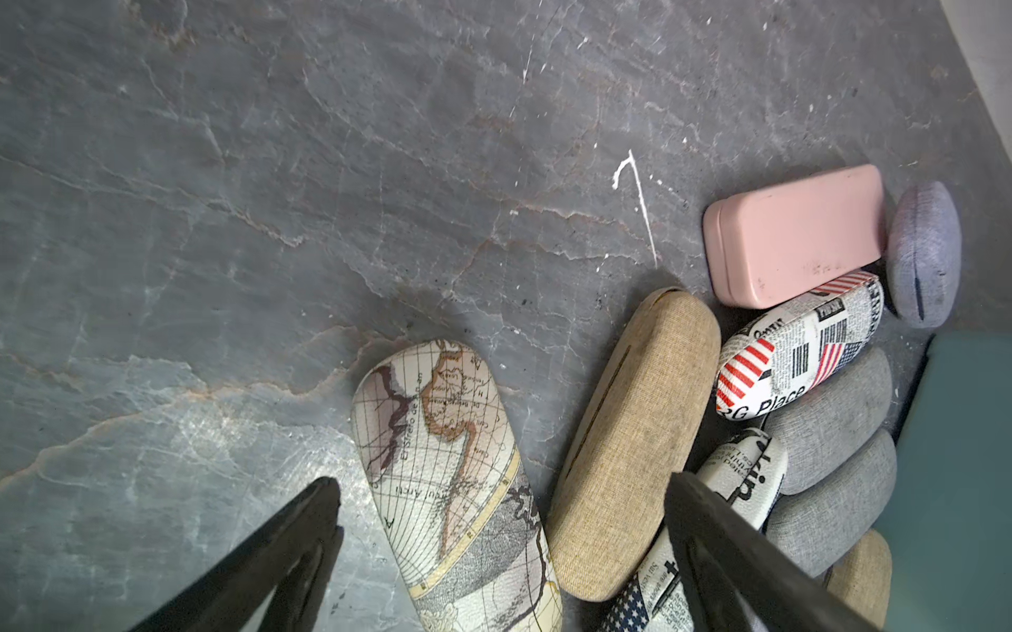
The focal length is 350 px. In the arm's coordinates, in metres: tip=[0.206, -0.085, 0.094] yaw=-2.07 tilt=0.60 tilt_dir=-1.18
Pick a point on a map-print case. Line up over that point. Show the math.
Map-print case: at (455, 465)
Going straight down, the gripper lands at: (453, 434)
Gap right in the picture ≈ 0.001 m
Gap up in the picture ≈ -0.012 m
Picture right, in the arm's axes = (cos(yaw), sin(yaw)) = (cos(-2.07), sin(-2.07)) = (-0.479, -0.878)
Picture up, in the arm's axes = (-sin(yaw), cos(yaw)) = (0.878, -0.479)
Move = gap right * picture right + gap up * picture up = 0.001 * (-0.479, -0.878) + (-0.012) * (0.878, -0.479) = (-0.011, 0.005) m
Target = tip + move = (0.206, -0.085) + (-0.011, 0.005) = (0.195, -0.080) m
Length of the move = sqrt((-0.011)^2 + 0.005^2) = 0.012 m
Already lined up (within 0.02 m)? 0.012 < 0.02, so yes
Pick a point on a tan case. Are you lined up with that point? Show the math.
Tan case: at (630, 437)
Going straight down, the gripper lands at: (453, 434)
Gap right in the picture ≈ 0.092 m
Gap up in the picture ≈ -0.015 m
Picture right, in the arm's axes = (cos(yaw), sin(yaw)) = (cos(-2.07), sin(-2.07)) = (-0.479, -0.878)
Picture up, in the arm's axes = (-sin(yaw), cos(yaw)) = (0.878, -0.479)
Move = gap right * picture right + gap up * picture up = 0.092 * (-0.479, -0.878) + (-0.015) * (0.878, -0.479) = (-0.057, -0.074) m
Target = tip + move = (0.206, -0.085) + (-0.057, -0.074) = (0.149, -0.159) m
Length of the move = sqrt((-0.057)^2 + (-0.074)^2) = 0.093 m
Lined up (within 0.02 m)? 0.093 >= 0.02, so no
